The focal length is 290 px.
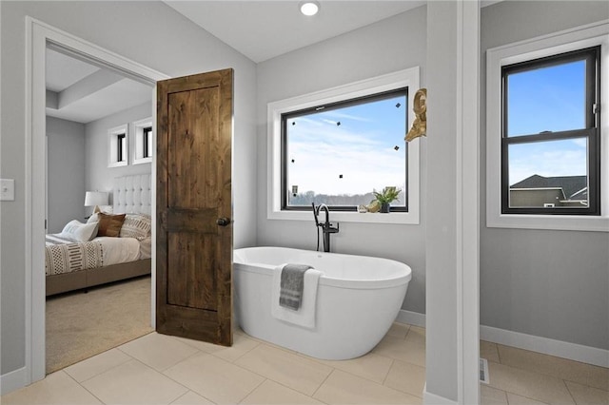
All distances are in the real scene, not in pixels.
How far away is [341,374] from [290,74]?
298 centimetres

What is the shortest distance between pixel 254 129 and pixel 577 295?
330cm

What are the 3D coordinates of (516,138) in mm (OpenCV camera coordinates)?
(1709, -518, 2344)

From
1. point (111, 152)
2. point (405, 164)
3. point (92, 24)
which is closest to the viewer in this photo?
point (92, 24)

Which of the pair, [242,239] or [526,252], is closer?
[526,252]

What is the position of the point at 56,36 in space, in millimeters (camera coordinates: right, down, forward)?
(-1600, -1072, 1875)

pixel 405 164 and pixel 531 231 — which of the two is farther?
pixel 405 164

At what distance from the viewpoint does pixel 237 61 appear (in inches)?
130

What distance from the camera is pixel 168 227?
246cm

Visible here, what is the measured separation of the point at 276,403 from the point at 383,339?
1090 millimetres

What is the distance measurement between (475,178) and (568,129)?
56.8 inches

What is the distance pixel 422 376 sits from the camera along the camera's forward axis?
1.82 m

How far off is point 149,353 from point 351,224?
200 centimetres

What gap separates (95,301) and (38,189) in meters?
2.00

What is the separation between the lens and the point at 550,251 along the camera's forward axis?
2107mm

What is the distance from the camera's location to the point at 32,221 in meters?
1.77

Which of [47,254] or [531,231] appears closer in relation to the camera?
[531,231]

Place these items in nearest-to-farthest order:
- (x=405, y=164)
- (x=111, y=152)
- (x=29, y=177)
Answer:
1. (x=29, y=177)
2. (x=405, y=164)
3. (x=111, y=152)

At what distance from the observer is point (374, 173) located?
3.05 meters

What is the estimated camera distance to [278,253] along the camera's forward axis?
3.07m

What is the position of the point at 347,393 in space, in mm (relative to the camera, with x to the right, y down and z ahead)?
(247, 1087, 1654)

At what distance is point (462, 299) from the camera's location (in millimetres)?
1438

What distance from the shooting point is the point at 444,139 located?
1498 mm
